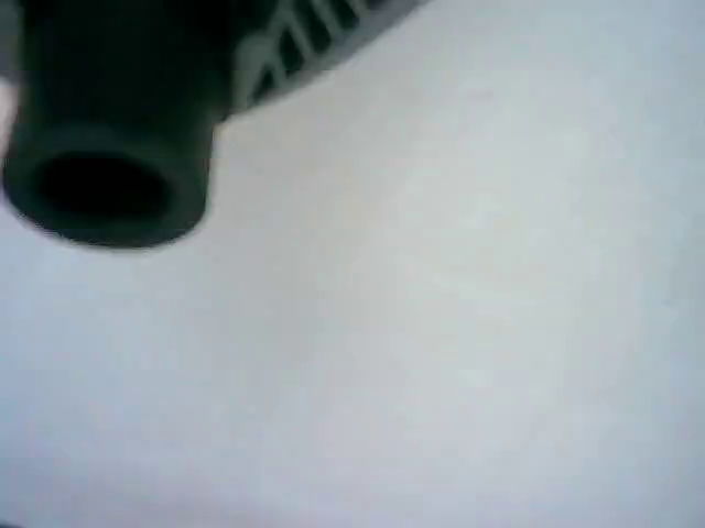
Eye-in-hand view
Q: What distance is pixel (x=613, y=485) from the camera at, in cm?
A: 19.6 cm.
